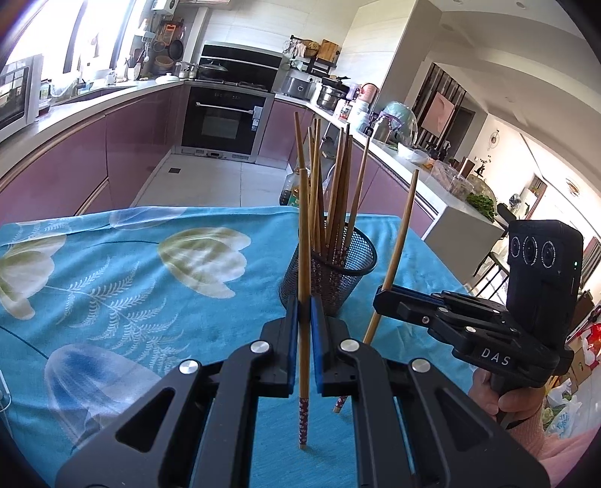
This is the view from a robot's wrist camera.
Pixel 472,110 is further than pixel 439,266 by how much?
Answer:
8.3 ft, approximately.
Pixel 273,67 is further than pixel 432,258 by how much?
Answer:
5.0 ft, approximately.
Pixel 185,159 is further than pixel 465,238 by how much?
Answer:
4.1 ft, approximately.
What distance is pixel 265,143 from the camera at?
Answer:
I'd say 7.4 ft.
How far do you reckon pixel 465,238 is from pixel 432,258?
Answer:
roughly 1.5 ft
